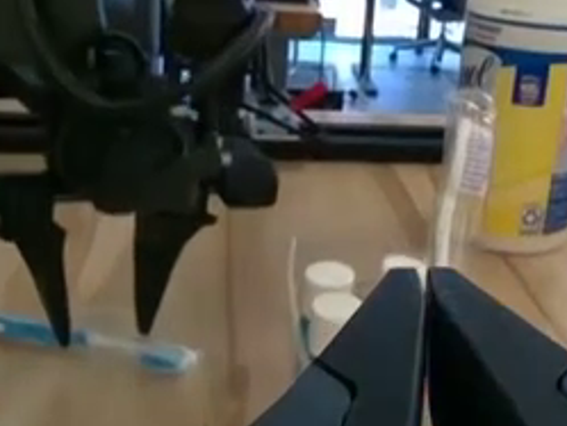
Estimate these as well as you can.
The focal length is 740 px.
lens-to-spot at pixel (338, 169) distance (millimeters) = 721
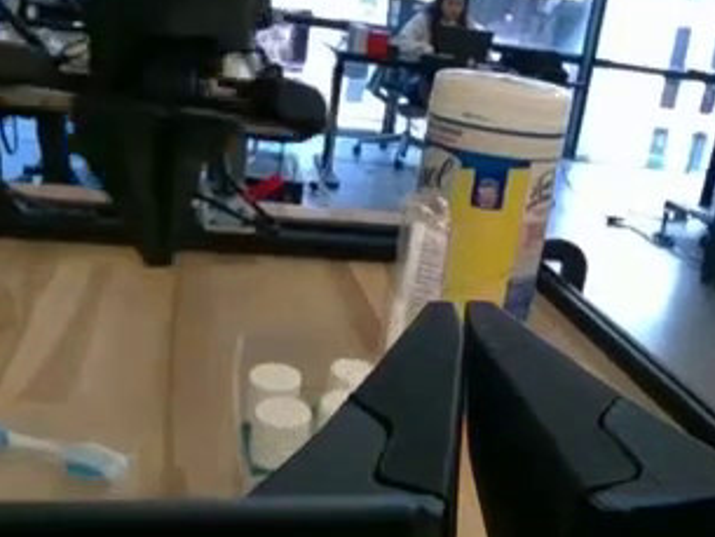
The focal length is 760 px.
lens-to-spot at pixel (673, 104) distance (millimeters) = 4798
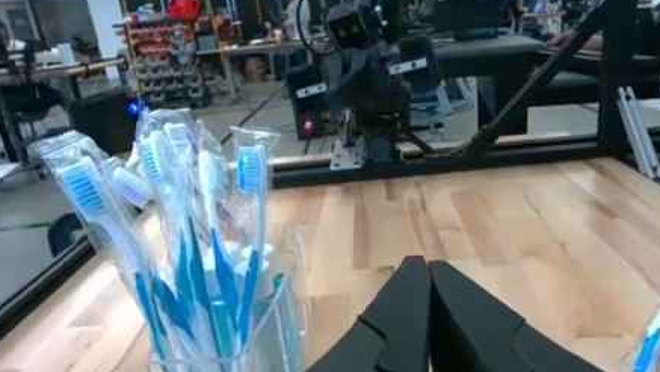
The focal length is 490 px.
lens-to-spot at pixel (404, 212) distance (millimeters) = 605
